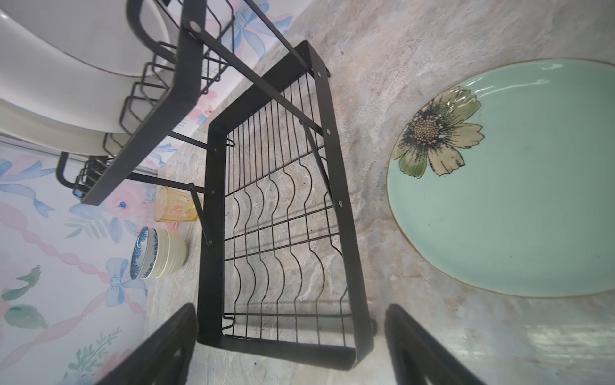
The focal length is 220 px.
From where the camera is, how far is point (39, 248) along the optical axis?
23.82 inches

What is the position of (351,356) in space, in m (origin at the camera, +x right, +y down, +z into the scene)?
(0.061, 0.154, 0.215)

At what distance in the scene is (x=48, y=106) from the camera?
14.2 centimetres

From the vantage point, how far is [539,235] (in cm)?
18.9

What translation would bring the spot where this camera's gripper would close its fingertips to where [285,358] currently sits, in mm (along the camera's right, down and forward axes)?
(-4, 131, 157)

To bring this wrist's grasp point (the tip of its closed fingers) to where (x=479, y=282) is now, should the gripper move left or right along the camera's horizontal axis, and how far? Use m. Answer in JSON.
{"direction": "right", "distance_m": 0.168}

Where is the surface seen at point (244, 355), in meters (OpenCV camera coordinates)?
(-0.082, 0.268, 0.380)

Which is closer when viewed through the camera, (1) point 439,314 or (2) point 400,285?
(1) point 439,314

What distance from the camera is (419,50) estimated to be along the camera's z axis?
0.287 meters

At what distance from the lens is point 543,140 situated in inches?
7.73

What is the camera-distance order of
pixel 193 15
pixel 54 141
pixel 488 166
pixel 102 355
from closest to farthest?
pixel 193 15, pixel 54 141, pixel 488 166, pixel 102 355

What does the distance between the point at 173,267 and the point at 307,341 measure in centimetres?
38.9

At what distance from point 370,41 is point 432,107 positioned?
16.6 centimetres

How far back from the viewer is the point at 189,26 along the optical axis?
0.148 metres

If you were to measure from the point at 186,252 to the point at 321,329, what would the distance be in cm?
41.9

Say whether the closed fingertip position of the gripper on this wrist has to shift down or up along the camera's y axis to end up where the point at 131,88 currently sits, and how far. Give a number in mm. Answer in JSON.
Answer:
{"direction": "up", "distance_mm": 130}

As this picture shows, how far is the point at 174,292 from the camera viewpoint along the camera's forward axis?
1.925 ft

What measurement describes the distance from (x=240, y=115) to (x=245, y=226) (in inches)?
8.74

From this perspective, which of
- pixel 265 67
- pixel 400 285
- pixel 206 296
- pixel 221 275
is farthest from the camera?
pixel 265 67

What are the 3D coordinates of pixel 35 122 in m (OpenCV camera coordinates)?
(-0.198, -0.051, 0.167)

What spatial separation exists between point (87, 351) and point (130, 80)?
0.794m

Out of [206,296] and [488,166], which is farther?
[206,296]

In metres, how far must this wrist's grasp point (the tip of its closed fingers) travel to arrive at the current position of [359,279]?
0.180

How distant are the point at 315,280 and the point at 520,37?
35.1 cm

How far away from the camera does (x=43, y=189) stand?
2.161 ft

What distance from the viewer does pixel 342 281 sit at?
0.959ft

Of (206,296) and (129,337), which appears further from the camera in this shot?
(129,337)
